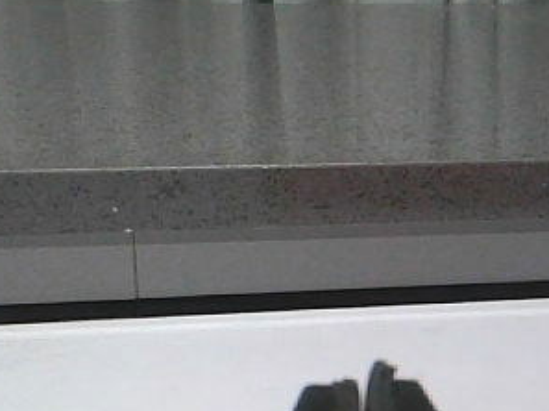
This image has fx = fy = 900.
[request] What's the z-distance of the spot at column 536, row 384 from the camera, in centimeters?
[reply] It's roughly 49 cm from the lens.
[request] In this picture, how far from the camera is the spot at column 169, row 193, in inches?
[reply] About 21 in.
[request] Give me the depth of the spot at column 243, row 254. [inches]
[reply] About 23 in from the camera.
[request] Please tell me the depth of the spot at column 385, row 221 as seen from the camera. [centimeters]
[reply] Depth: 56 cm.
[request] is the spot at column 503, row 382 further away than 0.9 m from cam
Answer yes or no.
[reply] no
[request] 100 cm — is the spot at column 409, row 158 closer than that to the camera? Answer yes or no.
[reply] yes
